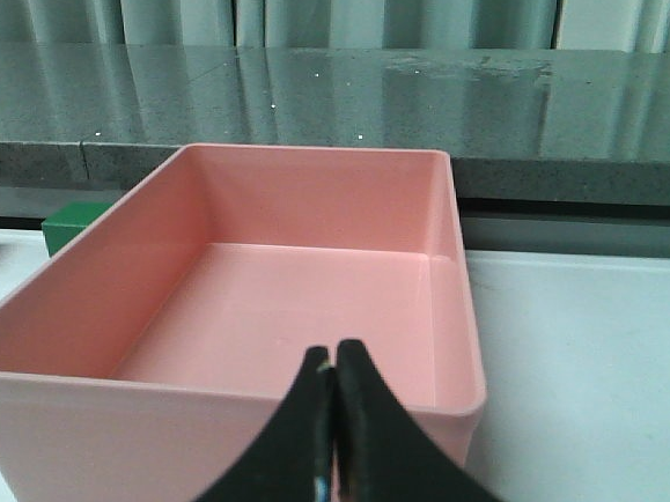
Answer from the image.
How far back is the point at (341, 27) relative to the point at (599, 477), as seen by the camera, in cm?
The front-to-back separation from the point at (599, 477) back to the point at (341, 27) is 76.6 cm.
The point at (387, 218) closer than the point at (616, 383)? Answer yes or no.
no
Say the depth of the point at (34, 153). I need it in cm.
The point at (34, 153) lies at roughly 55.1 cm from the camera.
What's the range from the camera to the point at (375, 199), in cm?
The camera sees the point at (375, 199) at a depth of 51.6 cm.
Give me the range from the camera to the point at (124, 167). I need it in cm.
From the look of it, the point at (124, 167) is 54.9 cm from the camera.
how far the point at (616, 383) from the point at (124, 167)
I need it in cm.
Between the point at (616, 383) and the point at (124, 167), the distance is 45.5 cm.
